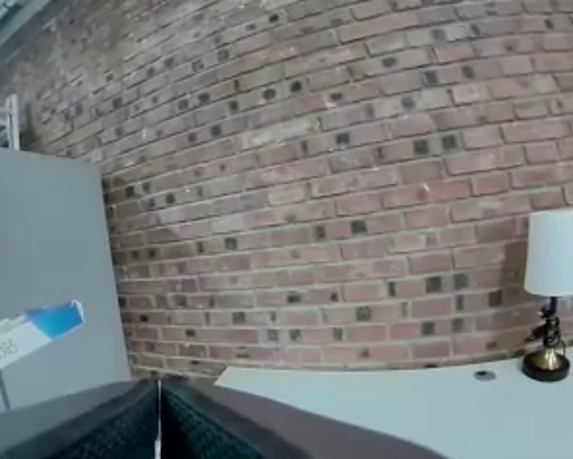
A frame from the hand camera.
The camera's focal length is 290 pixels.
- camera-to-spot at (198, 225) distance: 891 mm
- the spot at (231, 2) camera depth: 820 mm
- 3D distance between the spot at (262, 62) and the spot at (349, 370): 931 mm
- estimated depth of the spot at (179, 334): 927 mm
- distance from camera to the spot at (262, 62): 827 mm
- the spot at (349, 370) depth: 855 mm
